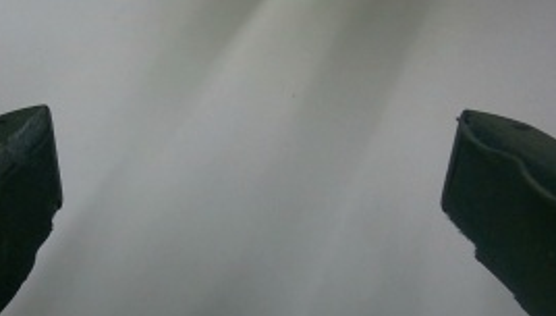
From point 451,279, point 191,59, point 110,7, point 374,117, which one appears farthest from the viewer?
point 110,7

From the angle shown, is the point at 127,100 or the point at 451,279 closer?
the point at 451,279

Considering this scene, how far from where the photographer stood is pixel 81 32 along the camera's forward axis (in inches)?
7.97

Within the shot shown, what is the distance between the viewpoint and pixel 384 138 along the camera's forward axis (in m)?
0.162

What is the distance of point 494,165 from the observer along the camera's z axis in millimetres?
84

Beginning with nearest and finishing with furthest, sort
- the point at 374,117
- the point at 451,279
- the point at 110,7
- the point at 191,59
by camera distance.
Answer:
the point at 451,279, the point at 374,117, the point at 191,59, the point at 110,7

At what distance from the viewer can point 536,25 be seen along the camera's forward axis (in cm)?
19.5

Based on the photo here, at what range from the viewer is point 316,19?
0.202 meters

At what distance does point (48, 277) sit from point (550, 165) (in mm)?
131

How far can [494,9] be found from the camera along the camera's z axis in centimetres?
20.2

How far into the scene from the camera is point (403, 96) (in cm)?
17.3

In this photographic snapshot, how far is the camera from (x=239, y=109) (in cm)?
17.1

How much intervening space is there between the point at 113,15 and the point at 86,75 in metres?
0.042

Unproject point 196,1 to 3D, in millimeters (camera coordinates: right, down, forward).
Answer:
(-40, -76, 213)

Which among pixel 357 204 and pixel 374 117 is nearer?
pixel 357 204

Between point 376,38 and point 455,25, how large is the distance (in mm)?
33

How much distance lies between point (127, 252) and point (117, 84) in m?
0.078

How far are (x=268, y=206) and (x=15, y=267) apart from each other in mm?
83

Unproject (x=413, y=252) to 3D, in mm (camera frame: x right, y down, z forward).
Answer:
(39, 27, 137)

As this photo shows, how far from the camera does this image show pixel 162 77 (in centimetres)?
18.3

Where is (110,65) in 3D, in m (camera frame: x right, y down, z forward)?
(-0.073, -0.040, 0.188)

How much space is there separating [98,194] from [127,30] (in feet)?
0.294

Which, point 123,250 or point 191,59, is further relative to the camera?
point 191,59
